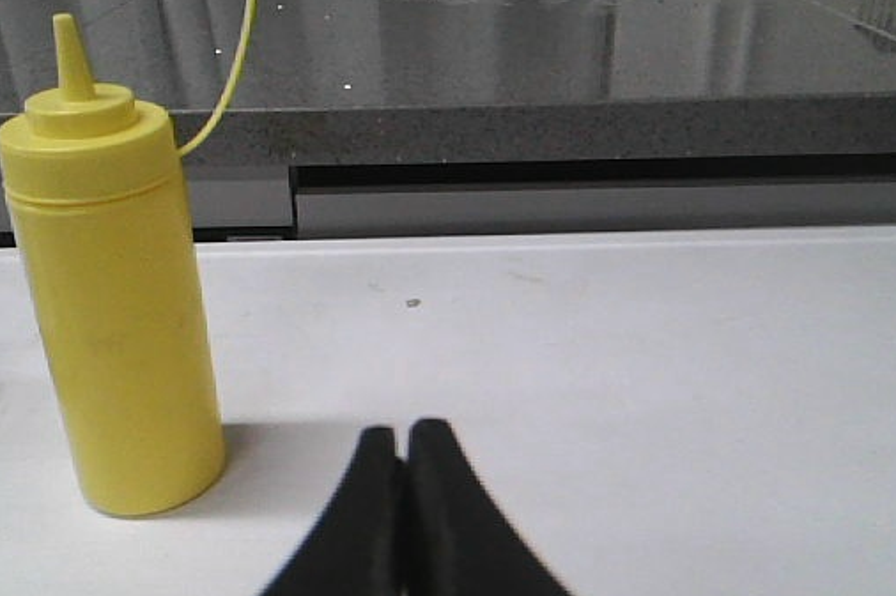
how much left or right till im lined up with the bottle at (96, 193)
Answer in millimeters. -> 111 mm left
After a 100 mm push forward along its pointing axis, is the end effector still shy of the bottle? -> yes
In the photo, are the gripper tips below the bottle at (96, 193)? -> yes
